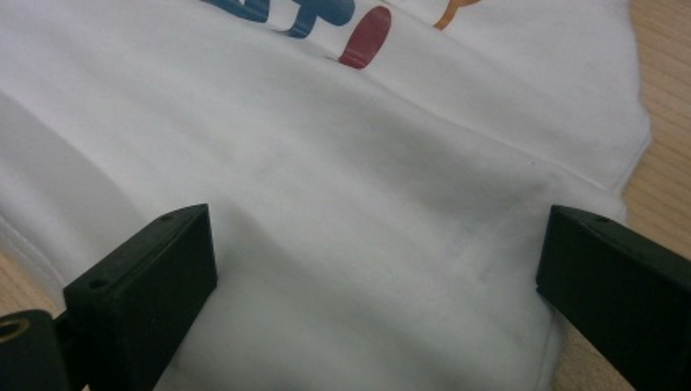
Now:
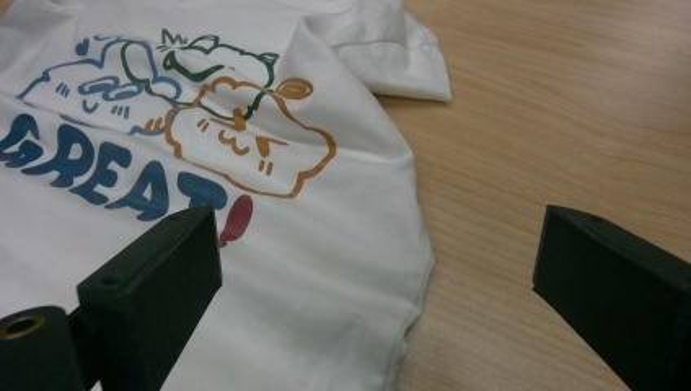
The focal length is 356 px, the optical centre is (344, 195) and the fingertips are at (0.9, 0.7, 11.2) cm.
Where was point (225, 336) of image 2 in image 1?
[345, 180]
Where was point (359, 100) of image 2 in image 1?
out of view
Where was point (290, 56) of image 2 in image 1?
out of view
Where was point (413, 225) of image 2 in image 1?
[625, 82]
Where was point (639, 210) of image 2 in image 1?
out of view
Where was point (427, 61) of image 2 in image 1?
out of view
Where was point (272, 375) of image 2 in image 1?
[411, 236]
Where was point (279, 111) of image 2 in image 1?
out of view
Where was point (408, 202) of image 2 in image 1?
[620, 51]
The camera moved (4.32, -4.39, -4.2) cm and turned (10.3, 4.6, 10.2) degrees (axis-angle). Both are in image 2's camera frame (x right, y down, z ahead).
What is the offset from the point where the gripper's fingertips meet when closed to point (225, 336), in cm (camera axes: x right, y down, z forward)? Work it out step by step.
Match in image 1: (345, 180)
Lens distortion: small
Without the rotation = (345, 180) rotated by (-10.3, -4.6, -10.2) degrees = (319, 247)
Parallax in x = 319 - 225 = 94 px
Pixels from centre = 319 - 344 = -25 px
Depth = (focal length * move right - pixels from centre * move ahead) / parallax = (356 * 4.32 - (-25) * (-4.2)) / 94 = (1537.92 - 105) / 94 = 1432.92 / 94 = 15.2 cm
Right of the camera = (x - centre x) * depth / focal length = (225 - 344) * 15.2 / 356 = -5.1 cm
Down from the camera = (y - centre y) * depth / focal length = (336 - 195) * 15.2 / 356 = 6.0 cm
Offset = (right, down, depth) - fingertips = (-5.1, 6.0, 15.2) - (0.9, 0.7, 11.2) = (-6.0, 5.3, 4.0) cm
If I closed now, would that point be between the fingertips? no
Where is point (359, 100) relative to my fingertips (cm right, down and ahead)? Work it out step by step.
Match in image 1: out of view, so can't triangulate
Estimated depth: about 18.4 cm
Right of the camera = (x - centre x) * depth / focal length = (359 - 344) * 18.4 / 356 = 0.8 cm
Down from the camera = (y - centre y) * depth / focal length = (100 - 195) * 18.4 / 356 = -4.9 cm
Offset = (right, down, depth) - fingertips = (0.8, -4.9, 18.4) - (0.9, 0.7, 11.2) = (-0.1, -5.6, 7.2) cm
If I closed now, would that point be between the fingertips? no
